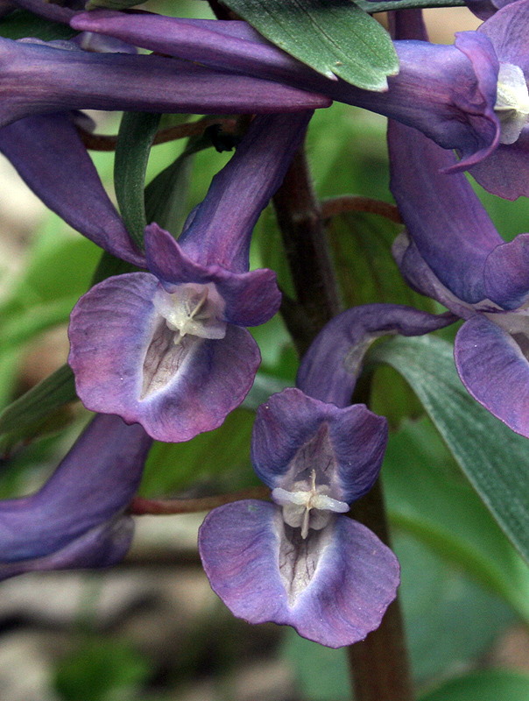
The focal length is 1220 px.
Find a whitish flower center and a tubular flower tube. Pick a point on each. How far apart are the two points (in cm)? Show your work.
Whitish flower center: at (307, 505), depth ≈ 6.5 cm
Tubular flower tube: at (407, 98), depth ≈ 6.3 cm
Offset across the image ≈ 2.2 cm
Depth offset = 6.5 - 6.3 = 0.2 cm
Distance = √(offset across the image² + depth offset²) = √(2.2² + 0.2²) = 2.2 cm
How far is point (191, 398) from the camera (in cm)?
6.3
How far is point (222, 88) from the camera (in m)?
0.063
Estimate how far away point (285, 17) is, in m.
0.064
